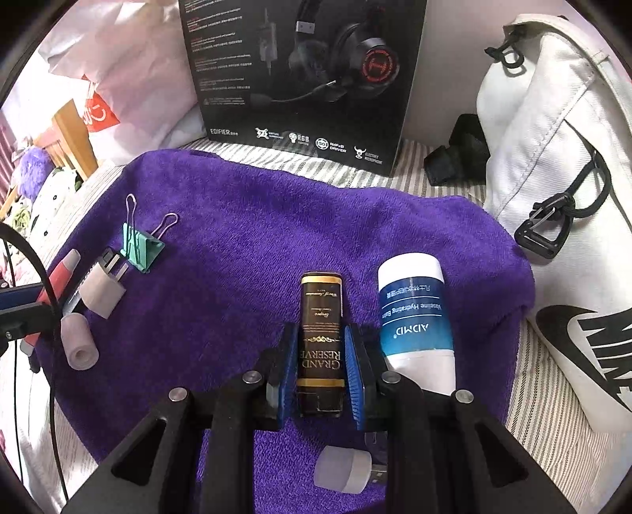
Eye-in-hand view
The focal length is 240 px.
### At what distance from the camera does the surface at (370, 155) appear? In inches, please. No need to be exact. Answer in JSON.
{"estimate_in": 7}

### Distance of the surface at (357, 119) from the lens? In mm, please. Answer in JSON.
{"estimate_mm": 164}

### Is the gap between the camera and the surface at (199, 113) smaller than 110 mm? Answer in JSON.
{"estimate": false}

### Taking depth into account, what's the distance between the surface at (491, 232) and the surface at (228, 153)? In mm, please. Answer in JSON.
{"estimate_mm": 246}

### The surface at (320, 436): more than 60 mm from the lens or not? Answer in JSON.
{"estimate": true}

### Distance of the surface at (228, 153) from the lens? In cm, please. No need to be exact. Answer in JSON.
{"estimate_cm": 22}

